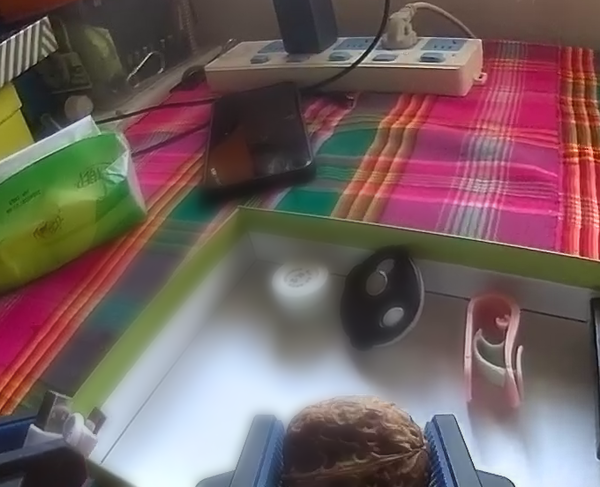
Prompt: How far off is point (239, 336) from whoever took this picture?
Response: 251 mm

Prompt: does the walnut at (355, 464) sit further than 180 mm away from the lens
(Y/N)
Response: N

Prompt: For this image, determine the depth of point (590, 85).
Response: 392 mm

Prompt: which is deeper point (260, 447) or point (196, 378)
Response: point (196, 378)

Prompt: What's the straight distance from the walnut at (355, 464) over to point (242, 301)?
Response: 179 mm

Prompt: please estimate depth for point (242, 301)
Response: 270 mm

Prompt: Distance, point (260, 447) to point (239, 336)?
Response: 151 mm

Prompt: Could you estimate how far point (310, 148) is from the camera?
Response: 360 mm

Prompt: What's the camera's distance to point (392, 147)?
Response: 357 mm

